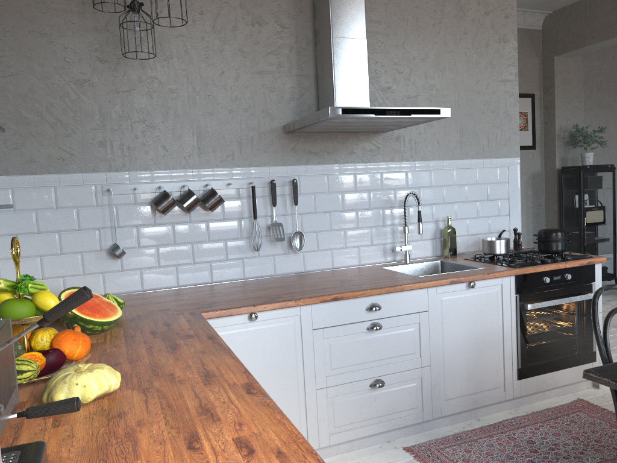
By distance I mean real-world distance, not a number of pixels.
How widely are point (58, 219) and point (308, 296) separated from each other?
1373mm

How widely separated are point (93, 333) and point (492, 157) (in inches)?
115

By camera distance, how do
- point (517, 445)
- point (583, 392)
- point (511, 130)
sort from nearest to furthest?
point (517, 445), point (583, 392), point (511, 130)

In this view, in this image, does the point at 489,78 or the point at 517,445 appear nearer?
the point at 517,445

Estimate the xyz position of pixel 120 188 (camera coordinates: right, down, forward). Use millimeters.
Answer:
(-1136, -228, 2869)

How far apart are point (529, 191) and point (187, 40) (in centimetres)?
485

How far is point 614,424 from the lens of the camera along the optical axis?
2908 mm

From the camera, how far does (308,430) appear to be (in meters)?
2.62

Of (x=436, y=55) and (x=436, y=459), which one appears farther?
(x=436, y=55)

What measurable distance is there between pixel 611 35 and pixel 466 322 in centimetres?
432

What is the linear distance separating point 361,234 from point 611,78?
5.37 metres

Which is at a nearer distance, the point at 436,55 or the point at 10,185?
the point at 10,185

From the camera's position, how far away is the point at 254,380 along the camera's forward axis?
147 centimetres

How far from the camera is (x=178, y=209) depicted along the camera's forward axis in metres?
3.00

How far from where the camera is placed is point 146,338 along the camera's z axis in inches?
77.6

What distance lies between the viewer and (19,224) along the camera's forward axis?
2699 millimetres

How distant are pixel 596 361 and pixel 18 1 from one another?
3861mm

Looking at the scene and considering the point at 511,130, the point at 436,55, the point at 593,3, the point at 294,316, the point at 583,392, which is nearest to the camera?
the point at 294,316

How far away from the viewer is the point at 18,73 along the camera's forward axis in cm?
270

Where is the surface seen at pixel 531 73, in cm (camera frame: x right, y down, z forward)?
(242, -191, 648)

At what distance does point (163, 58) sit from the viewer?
2965 millimetres

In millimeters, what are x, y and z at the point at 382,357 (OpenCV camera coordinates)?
(263, 651, 2764)

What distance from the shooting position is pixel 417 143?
11.9 ft
